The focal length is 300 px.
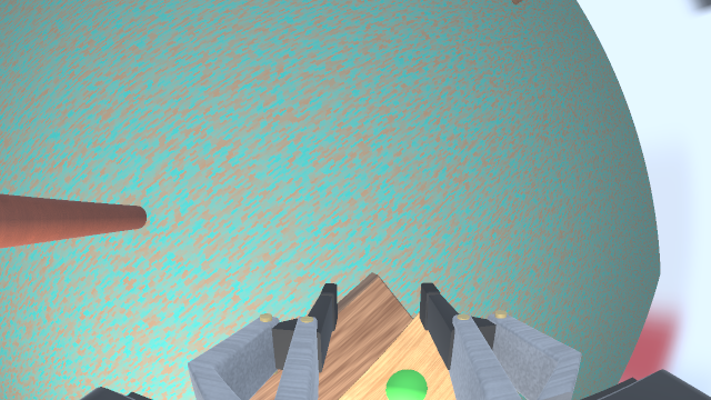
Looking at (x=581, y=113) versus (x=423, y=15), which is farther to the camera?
(x=581, y=113)

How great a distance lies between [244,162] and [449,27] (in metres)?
1.403

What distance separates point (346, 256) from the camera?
1.238m

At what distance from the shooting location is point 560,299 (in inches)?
71.40

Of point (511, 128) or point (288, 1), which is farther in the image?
point (511, 128)

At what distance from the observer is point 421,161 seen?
139.0cm

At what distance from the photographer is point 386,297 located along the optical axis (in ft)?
1.422

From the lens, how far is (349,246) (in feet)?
4.085

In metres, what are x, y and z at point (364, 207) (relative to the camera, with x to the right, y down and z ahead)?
(0.041, 0.031, 1.277)

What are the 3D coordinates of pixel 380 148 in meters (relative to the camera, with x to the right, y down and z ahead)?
(0.112, -0.231, 1.316)

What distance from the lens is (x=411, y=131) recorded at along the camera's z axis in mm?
1379

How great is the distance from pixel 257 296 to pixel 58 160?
1069 millimetres

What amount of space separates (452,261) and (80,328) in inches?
70.99

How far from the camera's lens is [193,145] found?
103.7 cm

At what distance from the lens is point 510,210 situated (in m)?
1.604

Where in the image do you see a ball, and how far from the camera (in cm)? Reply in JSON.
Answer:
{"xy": [407, 386], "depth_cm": 37.8}

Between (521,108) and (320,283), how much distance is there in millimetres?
1655

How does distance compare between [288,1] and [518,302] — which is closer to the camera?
[288,1]
